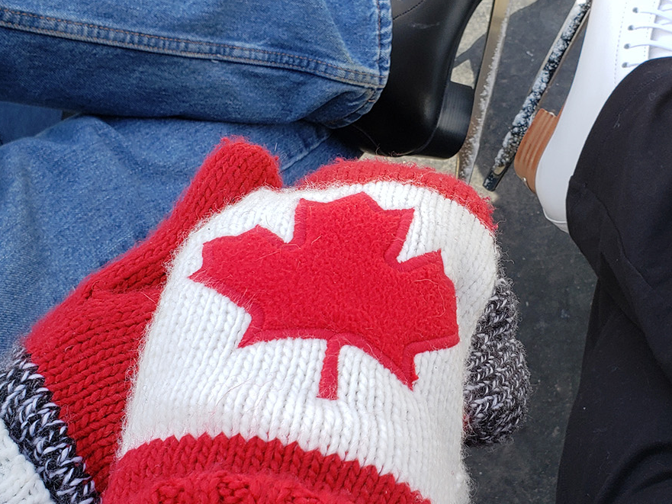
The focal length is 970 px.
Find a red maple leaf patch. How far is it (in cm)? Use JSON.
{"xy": [339, 284], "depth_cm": 38.5}
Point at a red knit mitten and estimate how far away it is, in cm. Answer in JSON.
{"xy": [62, 396], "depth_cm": 39.1}
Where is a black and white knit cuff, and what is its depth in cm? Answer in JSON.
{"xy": [12, 470], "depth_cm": 37.7}
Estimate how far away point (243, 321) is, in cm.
37.5
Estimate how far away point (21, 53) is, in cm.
53.5
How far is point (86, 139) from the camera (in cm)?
55.3
